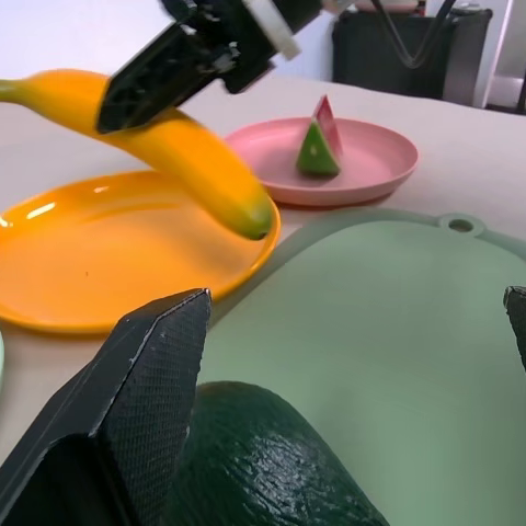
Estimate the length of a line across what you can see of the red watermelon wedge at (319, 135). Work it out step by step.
Real size ~ 7.4 cm
Opposite edges: (317, 176), (321, 97)
Apparent size = sqrt((321 - 317)**2 + (176 - 97)**2) = 79 px
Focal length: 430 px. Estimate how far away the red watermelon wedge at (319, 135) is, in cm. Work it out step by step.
Depth = focal length * real size / apparent size = 430 * 7.4 / 79 = 40.3 cm
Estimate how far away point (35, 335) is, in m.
0.231
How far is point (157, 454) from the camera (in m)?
0.070
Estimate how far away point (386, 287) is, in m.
0.271
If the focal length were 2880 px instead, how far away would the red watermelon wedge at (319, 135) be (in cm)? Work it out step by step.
Depth = focal length * real size / apparent size = 2880 * 7.4 / 79 = 269.8 cm
